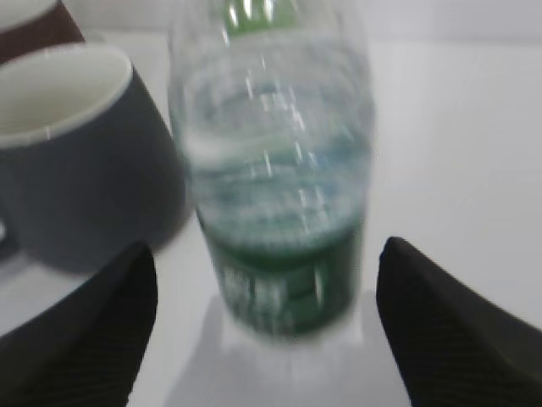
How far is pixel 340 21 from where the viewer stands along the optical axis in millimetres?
436

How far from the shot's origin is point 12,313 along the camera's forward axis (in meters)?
0.29

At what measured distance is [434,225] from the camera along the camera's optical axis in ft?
1.04

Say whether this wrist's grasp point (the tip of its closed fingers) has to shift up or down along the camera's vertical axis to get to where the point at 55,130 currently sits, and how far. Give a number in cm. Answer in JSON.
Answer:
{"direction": "up", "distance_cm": 5.3}

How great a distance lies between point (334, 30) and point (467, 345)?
15.93 inches

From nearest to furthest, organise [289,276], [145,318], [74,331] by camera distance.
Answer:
[74,331] < [145,318] < [289,276]

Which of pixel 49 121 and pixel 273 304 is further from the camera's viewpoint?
pixel 49 121

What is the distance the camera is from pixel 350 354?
0.895 feet

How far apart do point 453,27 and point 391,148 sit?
0.17m

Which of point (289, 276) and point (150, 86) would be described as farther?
point (150, 86)

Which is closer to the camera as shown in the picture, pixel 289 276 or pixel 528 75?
pixel 289 276

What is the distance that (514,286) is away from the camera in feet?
0.97

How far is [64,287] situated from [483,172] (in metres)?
0.33

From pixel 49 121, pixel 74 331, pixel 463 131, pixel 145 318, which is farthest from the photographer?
pixel 463 131

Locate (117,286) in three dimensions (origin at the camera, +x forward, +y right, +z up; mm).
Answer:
(92, -34, -22)

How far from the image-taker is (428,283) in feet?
0.30

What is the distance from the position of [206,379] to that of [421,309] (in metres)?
0.21

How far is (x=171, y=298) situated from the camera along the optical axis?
0.29m

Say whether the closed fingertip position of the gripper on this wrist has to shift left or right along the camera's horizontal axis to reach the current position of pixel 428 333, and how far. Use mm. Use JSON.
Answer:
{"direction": "right", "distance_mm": 35}

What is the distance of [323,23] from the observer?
42.0 cm

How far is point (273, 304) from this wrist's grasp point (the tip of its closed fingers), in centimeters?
6.2

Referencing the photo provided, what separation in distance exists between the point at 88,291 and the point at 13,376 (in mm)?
29

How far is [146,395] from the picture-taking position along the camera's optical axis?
0.27 m

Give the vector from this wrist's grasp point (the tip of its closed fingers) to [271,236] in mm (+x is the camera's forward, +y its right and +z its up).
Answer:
(31, 1, 8)

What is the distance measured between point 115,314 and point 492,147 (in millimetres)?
353

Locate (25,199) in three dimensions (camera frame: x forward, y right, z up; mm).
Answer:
(227, -134, -6)

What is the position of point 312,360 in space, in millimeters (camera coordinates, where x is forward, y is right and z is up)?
(273, 26, -113)
